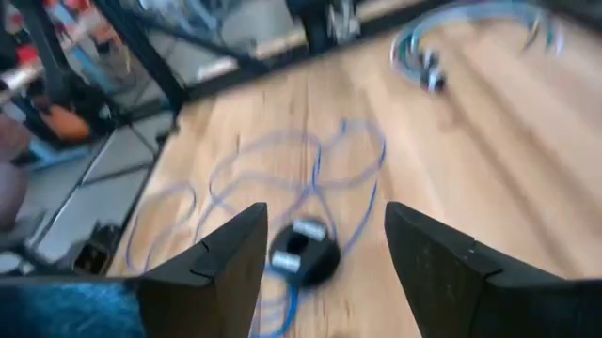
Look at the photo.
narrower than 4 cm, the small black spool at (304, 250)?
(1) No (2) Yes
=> 1
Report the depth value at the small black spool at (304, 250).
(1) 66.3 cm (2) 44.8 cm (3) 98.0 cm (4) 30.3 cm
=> 4
